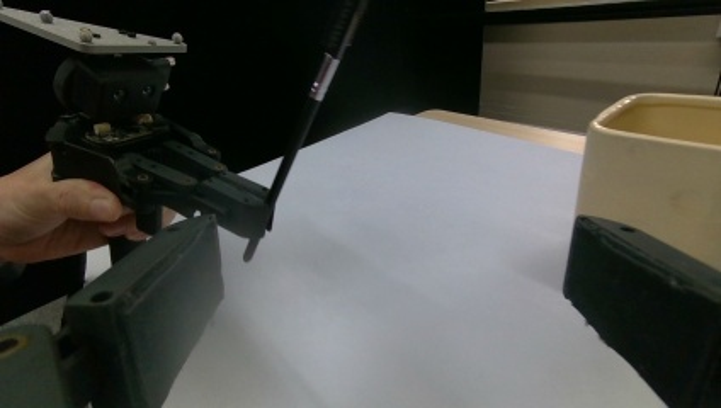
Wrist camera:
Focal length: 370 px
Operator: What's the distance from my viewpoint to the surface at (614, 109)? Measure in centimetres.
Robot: 23.4 cm
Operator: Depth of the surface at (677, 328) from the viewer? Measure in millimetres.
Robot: 63 mm
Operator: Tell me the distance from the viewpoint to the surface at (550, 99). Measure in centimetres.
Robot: 145.5 cm
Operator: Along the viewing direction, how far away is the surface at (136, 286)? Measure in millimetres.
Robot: 61 mm
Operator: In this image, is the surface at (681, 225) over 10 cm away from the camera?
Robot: Yes
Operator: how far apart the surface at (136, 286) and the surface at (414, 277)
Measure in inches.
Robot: 9.6 in
